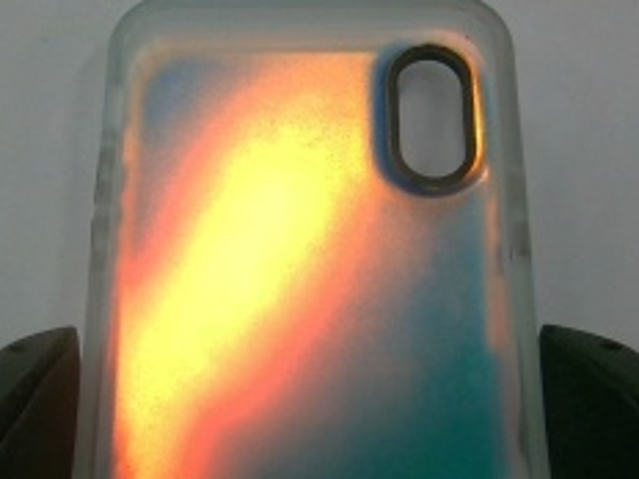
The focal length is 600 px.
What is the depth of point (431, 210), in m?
0.091
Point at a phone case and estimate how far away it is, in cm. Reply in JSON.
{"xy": [309, 450], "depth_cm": 8.6}
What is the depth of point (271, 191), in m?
0.094
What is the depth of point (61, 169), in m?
0.117
